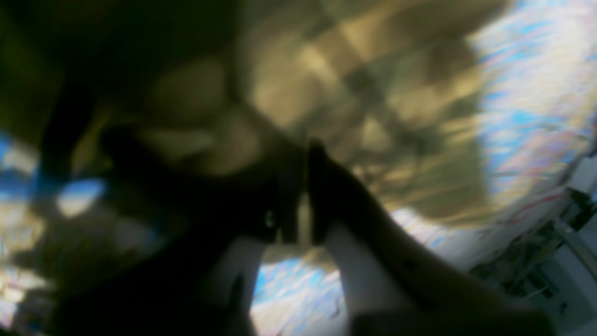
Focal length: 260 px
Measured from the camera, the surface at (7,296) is 124mm away.
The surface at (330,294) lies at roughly 331mm from the camera.
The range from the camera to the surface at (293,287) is 269mm.
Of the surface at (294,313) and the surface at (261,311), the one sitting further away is the surface at (294,313).
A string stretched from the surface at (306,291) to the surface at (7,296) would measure 241mm.
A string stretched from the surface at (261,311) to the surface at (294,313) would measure 67mm.
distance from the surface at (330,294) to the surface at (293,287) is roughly 87mm
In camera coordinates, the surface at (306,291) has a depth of 292mm.
